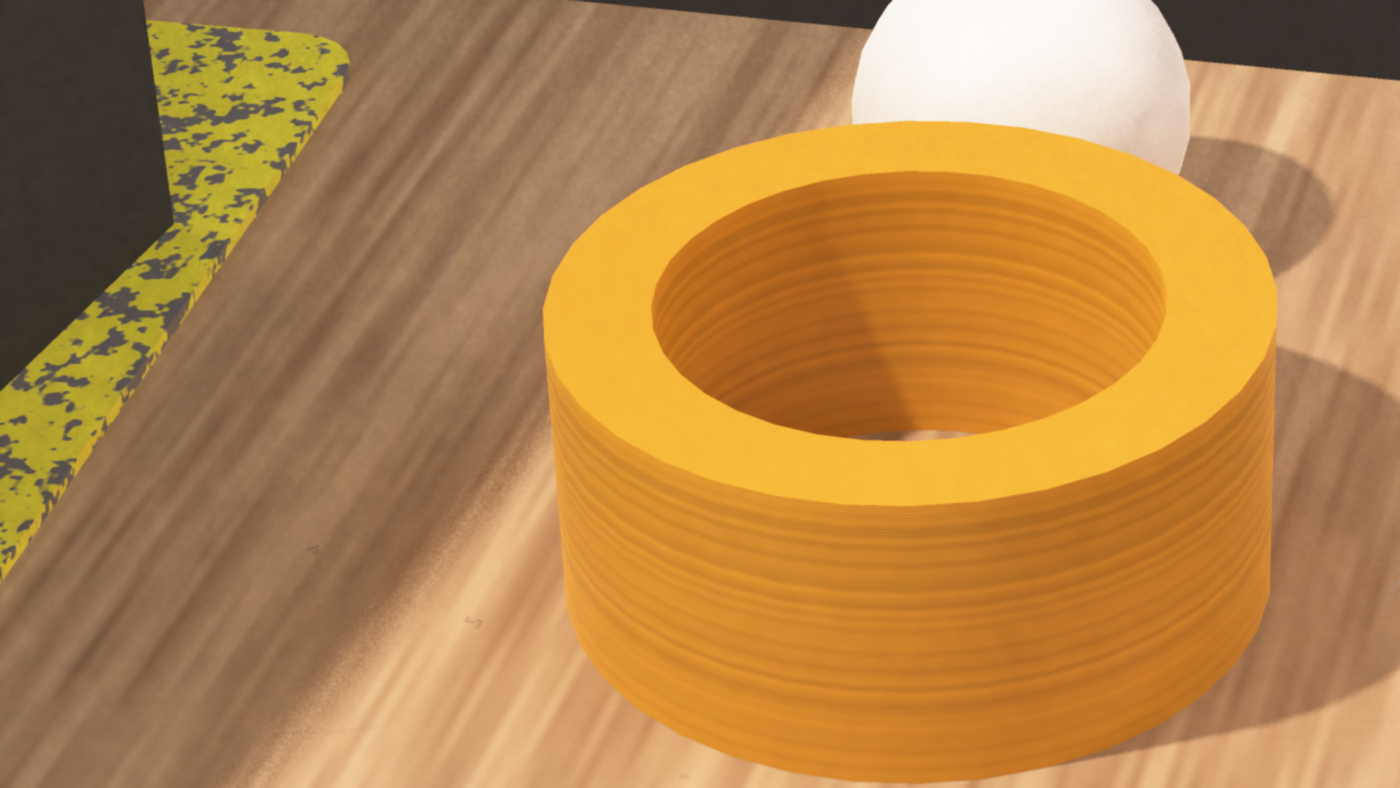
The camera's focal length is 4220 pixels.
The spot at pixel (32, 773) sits 615 millimetres from the camera.
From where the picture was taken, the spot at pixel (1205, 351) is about 605 millimetres away.
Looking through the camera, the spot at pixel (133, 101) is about 722 millimetres away.
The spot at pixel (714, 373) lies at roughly 656 millimetres from the camera.
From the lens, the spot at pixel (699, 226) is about 642 millimetres away.
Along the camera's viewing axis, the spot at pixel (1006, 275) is 659 millimetres out.
